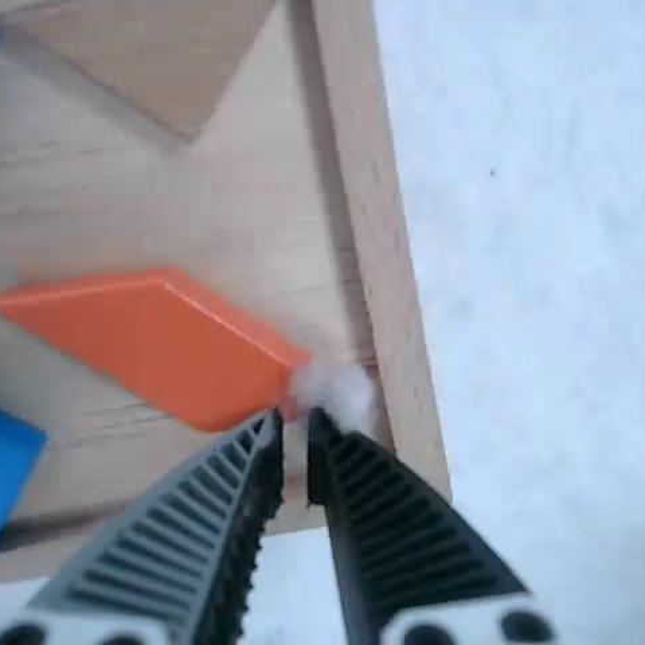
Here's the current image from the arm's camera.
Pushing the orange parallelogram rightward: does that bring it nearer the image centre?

yes

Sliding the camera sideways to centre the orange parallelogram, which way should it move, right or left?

left

